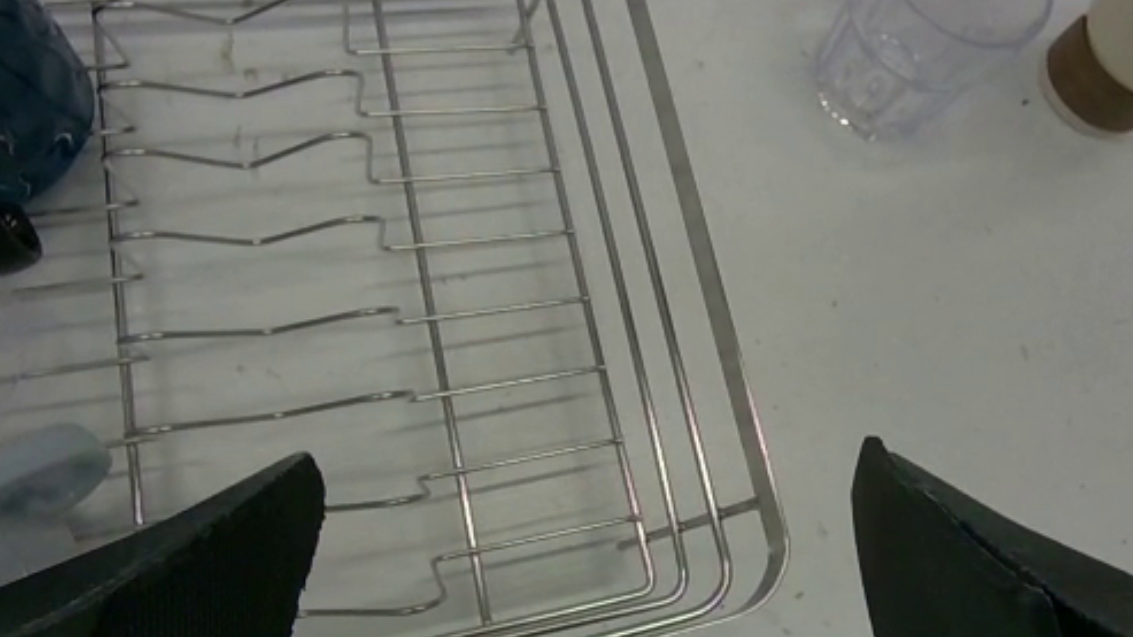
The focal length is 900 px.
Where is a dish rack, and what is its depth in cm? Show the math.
Position in the image: (378, 228)
Opposite edges: (14, 308), (682, 139)
Apparent size = sqrt((682 - 14)**2 + (308 - 139)**2) = 689 px
Physical size ~ 27.9 cm
Depth = focal length * physical size / apparent size = 900 * 27.9 / 689 = 36.4 cm
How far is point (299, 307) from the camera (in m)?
0.36
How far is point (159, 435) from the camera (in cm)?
33.2
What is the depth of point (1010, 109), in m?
0.48
